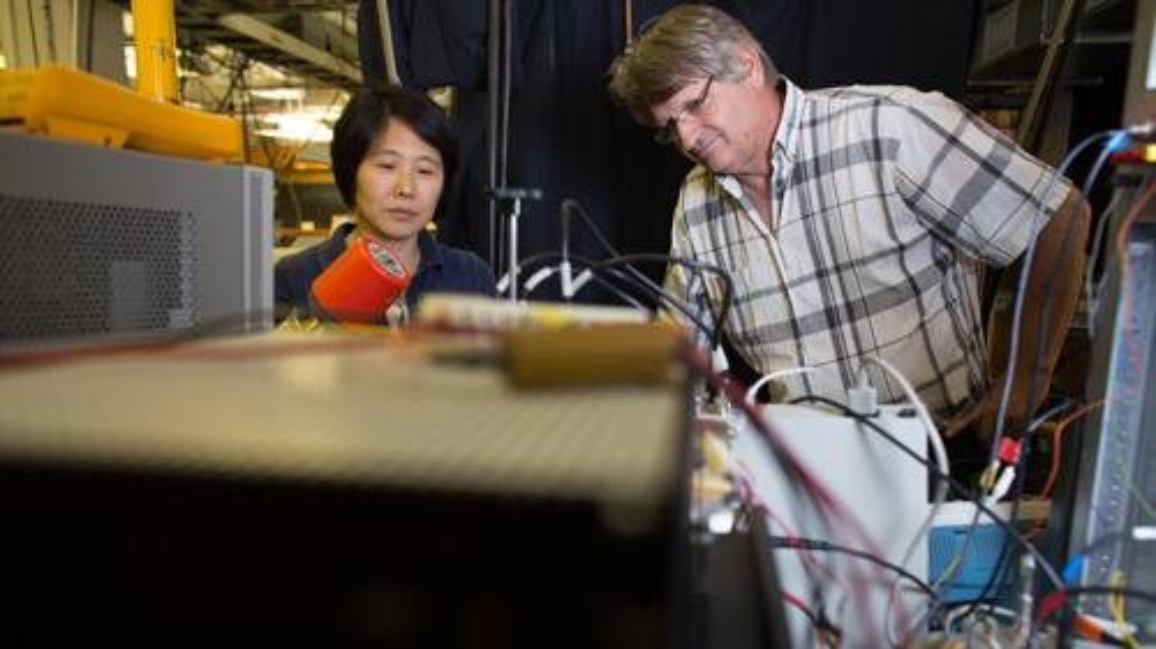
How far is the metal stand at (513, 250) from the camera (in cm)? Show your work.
Edges: (516, 187), (516, 299)
True size ≈ 14.6 cm
Size in pixels = 299 − 187 = 112 px
Focal length ≈ 670 px
Depth = focal length × true size / size in pixels = 670 × 14.6 / 112 = 87.3 cm
